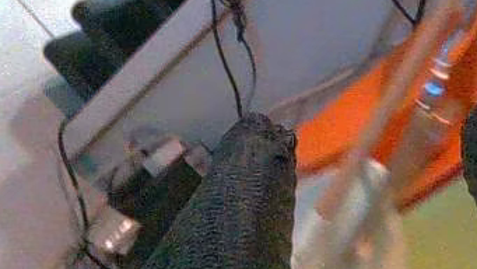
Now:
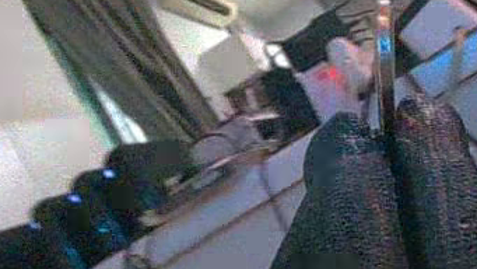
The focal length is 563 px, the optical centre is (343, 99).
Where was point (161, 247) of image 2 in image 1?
out of view
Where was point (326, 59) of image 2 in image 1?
out of view
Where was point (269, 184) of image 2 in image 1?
out of view
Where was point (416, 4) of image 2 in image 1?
out of view
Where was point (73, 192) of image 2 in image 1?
out of view
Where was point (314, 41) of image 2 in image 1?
out of view
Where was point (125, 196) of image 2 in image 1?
out of view
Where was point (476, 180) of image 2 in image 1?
on the gripper
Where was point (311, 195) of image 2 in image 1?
on the gripper
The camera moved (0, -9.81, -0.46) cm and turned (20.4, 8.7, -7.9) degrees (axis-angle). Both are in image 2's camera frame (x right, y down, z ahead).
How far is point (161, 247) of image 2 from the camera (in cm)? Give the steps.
Match in image 1: out of view, so can't triangulate
Depth by eye ≈ 57.1 cm
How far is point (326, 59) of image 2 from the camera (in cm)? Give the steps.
Match in image 1: out of view, so can't triangulate
Depth by eye ≈ 59.8 cm
